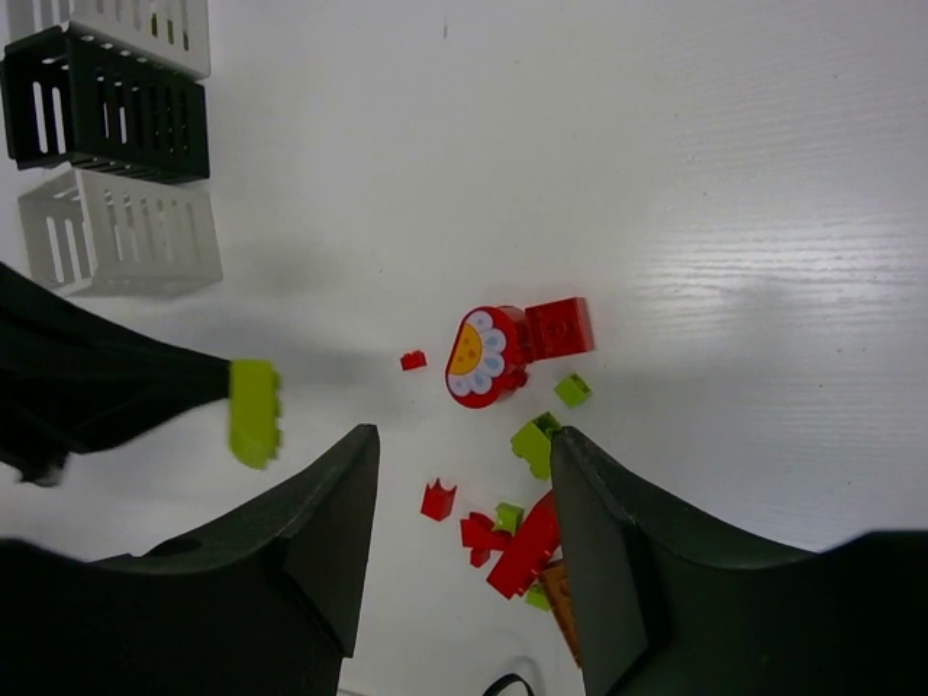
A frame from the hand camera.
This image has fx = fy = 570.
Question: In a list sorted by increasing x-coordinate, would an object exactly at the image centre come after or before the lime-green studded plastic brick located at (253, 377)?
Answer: After.

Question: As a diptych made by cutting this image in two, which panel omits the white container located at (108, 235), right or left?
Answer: Right.

